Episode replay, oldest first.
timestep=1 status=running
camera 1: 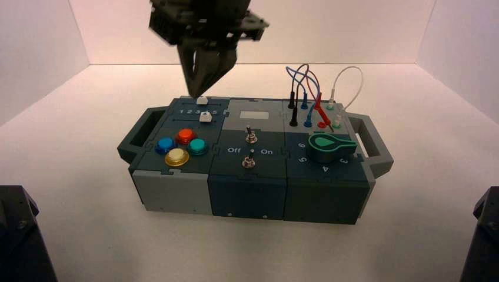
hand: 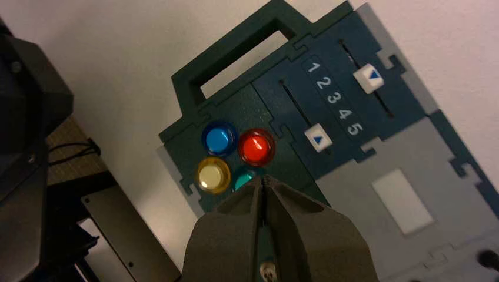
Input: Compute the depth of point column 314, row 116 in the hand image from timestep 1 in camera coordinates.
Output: about 20.3 cm
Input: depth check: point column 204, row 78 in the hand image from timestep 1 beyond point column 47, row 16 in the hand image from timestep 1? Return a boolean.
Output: false
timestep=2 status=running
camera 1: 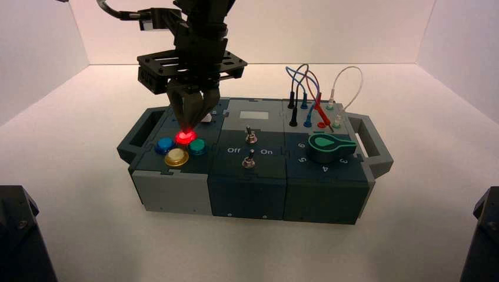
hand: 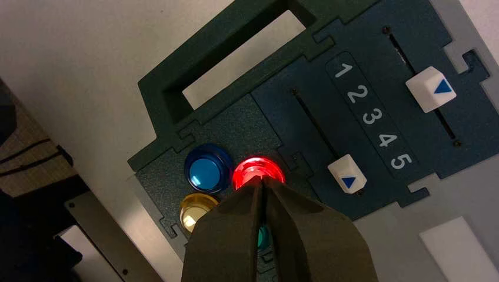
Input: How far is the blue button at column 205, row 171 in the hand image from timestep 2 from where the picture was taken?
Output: about 15.3 cm
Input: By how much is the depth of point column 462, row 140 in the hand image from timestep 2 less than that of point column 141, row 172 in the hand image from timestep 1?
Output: 20.7 cm
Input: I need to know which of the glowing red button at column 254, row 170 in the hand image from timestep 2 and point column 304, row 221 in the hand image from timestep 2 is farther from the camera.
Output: the glowing red button at column 254, row 170 in the hand image from timestep 2
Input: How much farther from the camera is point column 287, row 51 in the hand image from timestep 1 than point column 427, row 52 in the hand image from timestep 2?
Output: 7.9 cm
